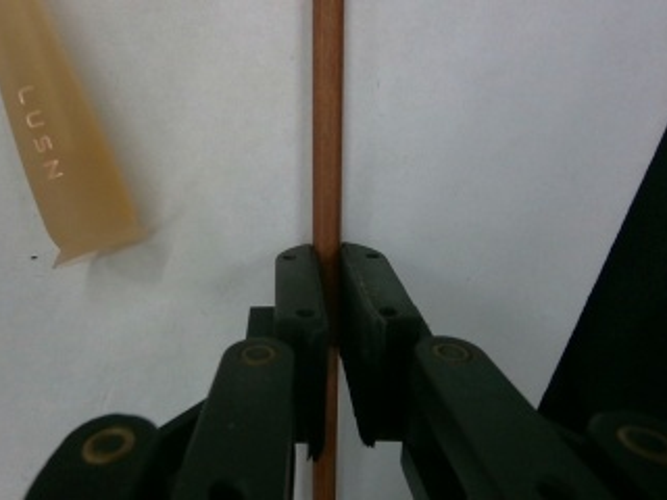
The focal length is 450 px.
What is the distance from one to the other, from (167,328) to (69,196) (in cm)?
3.8

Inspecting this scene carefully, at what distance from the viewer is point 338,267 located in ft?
0.319

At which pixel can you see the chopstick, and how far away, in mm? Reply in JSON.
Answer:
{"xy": [328, 126], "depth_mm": 105}

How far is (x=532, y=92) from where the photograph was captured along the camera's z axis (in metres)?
0.112

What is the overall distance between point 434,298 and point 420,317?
0.040 meters

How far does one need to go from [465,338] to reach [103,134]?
0.328 feet

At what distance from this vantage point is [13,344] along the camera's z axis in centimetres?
10.2

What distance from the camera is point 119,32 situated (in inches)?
3.90

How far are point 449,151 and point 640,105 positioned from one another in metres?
0.047

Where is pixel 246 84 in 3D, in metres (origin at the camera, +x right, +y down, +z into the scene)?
(-0.020, -0.038, 0.103)

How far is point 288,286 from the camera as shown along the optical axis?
3.16 inches

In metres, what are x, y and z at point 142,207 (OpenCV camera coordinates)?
(-0.045, -0.010, 0.103)

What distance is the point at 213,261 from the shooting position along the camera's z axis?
0.106m

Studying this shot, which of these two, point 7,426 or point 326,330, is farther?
point 7,426

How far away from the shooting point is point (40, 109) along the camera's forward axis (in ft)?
0.282

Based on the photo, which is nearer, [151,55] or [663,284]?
[151,55]

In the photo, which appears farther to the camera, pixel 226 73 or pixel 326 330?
pixel 226 73

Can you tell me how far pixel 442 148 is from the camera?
0.110 metres
